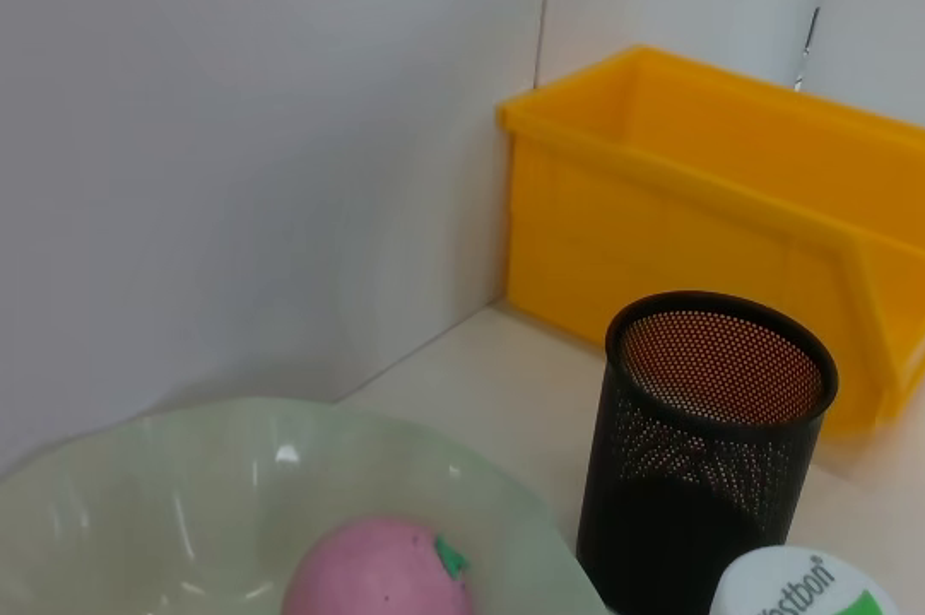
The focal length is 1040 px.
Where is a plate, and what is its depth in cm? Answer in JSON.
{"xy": [139, 501], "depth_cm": 36.8}
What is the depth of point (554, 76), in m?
0.546
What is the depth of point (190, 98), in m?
0.353
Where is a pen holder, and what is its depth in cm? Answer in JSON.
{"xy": [718, 451], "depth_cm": 34.3}
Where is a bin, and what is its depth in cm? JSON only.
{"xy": [737, 212], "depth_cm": 45.5}
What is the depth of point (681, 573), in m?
0.377
